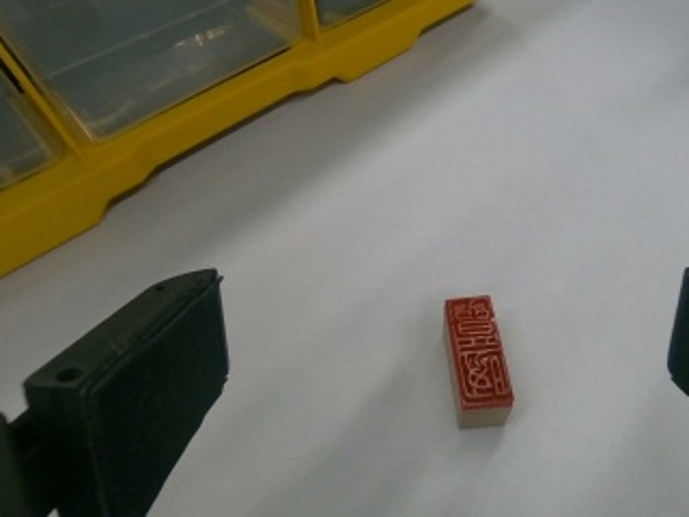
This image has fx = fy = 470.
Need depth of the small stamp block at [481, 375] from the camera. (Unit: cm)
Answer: 13.6cm.
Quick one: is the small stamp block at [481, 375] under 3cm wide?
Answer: Yes.
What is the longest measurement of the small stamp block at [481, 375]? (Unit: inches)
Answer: 1.5in.
